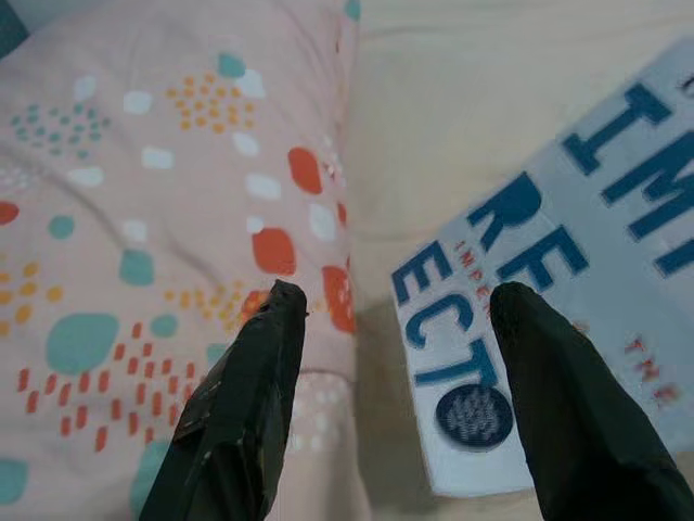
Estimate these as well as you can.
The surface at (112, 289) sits 21.0 centimeters from the camera.
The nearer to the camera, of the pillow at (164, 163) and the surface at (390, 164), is the pillow at (164, 163).
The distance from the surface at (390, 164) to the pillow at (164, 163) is 24.2 centimeters.
